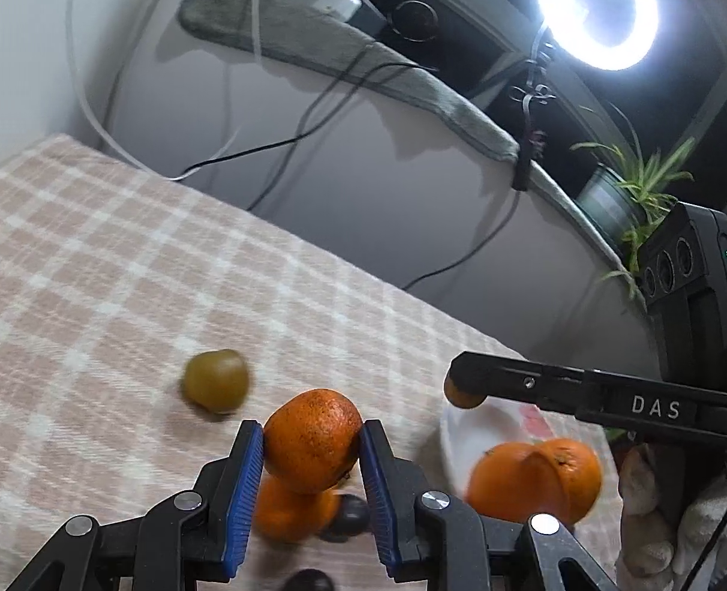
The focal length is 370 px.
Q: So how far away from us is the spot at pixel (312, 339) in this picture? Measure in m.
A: 0.246 meters.
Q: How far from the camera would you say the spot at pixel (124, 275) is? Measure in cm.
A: 18.6 centimeters.
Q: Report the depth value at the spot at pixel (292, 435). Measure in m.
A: 0.111 meters.
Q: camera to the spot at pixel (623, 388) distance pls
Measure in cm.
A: 10.6 centimeters.
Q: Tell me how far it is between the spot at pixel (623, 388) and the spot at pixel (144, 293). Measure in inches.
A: 9.4 inches.
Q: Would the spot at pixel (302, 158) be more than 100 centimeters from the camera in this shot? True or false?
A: False.
